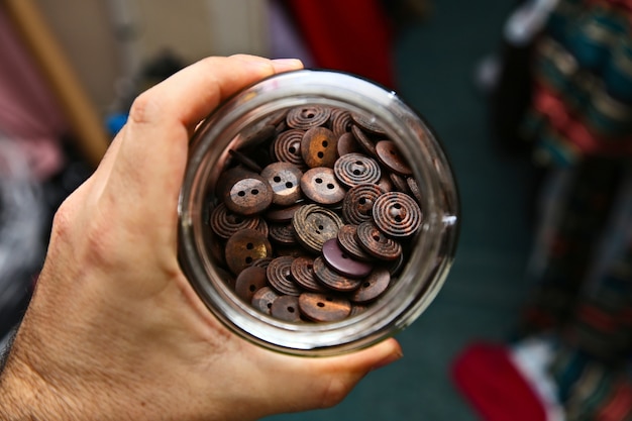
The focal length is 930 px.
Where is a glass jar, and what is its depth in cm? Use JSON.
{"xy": [243, 132], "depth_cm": 29.8}
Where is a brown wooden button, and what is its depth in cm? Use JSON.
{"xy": [324, 307], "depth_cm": 28.9}
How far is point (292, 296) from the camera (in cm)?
28.9
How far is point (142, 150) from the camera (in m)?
0.268
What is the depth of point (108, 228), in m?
0.275
